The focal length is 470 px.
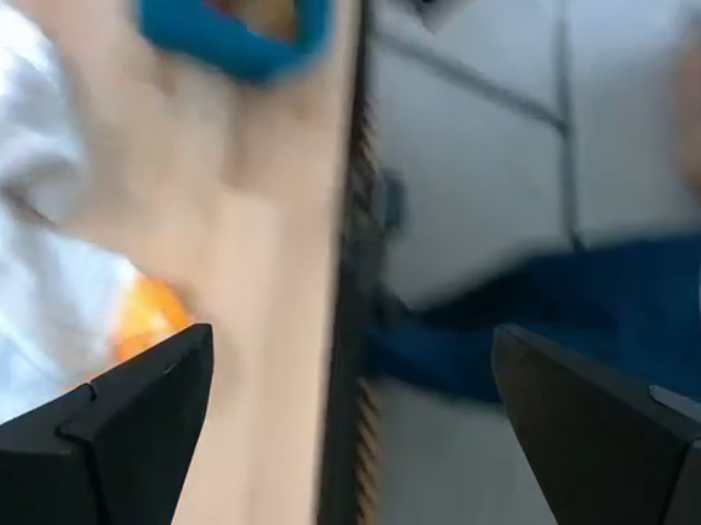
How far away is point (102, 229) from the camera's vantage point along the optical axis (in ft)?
0.929

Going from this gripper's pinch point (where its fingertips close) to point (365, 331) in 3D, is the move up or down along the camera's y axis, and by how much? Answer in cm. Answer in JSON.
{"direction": "down", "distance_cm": 3.4}

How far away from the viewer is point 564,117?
211.9cm

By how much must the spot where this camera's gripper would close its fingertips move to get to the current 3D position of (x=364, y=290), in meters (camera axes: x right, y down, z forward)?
(0.007, 0.001, 0.246)

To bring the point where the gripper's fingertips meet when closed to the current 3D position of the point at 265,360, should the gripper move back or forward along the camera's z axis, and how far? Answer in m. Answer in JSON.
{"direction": "forward", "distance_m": 0.217}

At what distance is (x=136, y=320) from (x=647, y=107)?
2905mm

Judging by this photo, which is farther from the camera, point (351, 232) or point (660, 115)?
point (660, 115)

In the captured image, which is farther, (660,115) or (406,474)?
(660,115)

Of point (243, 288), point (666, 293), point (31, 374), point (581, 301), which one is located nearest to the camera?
point (31, 374)

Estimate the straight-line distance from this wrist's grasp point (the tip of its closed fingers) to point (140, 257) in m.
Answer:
0.229

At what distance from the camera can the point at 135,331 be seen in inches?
10.33

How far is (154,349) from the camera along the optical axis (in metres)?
0.087

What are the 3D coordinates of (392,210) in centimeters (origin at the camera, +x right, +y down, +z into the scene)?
(2.9, -3.6, 33.7)

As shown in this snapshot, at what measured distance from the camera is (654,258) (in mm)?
761

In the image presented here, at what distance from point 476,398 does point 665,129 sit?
2.355m

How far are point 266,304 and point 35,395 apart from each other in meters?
0.149

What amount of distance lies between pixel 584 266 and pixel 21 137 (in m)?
0.868

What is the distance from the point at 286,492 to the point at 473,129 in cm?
169.1

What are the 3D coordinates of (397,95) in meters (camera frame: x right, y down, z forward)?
(0.159, -0.567, 1.621)

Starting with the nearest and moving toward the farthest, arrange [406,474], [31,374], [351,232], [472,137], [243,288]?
[31,374] → [243,288] → [351,232] → [406,474] → [472,137]

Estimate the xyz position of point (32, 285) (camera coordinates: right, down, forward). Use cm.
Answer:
(-17.3, 1.2, 24.6)

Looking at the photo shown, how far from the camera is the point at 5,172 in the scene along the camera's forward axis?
237 millimetres

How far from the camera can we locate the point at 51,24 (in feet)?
0.936

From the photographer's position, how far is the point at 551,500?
88 mm

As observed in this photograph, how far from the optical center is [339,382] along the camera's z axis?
0.355 meters

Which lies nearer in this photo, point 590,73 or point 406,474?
point 406,474

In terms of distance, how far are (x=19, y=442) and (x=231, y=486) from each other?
28.0cm
